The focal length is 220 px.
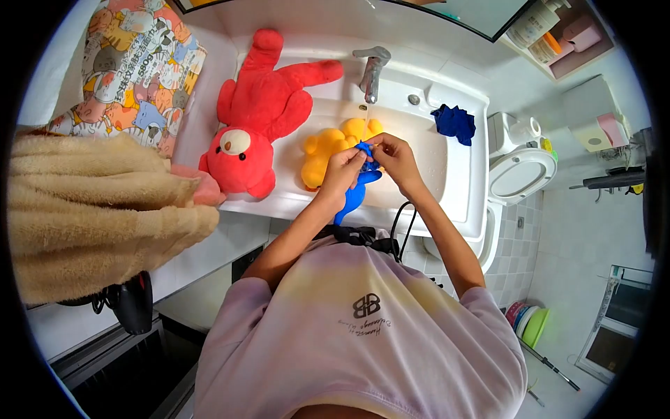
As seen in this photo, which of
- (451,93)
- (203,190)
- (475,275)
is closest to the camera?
(475,275)

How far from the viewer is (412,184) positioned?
309 mm

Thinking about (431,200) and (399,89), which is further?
(399,89)

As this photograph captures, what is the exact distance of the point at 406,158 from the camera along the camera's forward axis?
0.317 meters

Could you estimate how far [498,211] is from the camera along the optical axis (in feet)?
2.925

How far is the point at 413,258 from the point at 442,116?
90.5cm

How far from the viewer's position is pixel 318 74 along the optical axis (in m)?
0.478

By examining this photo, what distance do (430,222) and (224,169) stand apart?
0.437 meters

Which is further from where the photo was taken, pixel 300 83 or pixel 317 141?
pixel 317 141

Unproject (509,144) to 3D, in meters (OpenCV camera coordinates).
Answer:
(0.628, -0.218, 0.549)

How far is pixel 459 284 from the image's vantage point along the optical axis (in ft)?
0.978

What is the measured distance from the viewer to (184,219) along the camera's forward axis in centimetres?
17.1

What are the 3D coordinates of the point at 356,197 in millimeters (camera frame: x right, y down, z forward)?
(45, -15, 417)

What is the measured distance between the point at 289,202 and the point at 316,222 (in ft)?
0.751

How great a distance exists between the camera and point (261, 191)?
504mm

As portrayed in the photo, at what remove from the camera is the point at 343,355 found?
157 mm

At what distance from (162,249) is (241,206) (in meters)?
0.363

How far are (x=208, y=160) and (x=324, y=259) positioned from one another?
1.222ft

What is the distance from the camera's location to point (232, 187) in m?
0.470

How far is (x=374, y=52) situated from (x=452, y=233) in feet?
1.258

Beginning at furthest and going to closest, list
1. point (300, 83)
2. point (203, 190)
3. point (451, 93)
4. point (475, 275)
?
point (451, 93), point (300, 83), point (203, 190), point (475, 275)

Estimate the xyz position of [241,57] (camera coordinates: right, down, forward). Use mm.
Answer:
(-275, -442, 484)

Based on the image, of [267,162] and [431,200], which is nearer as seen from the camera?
[431,200]
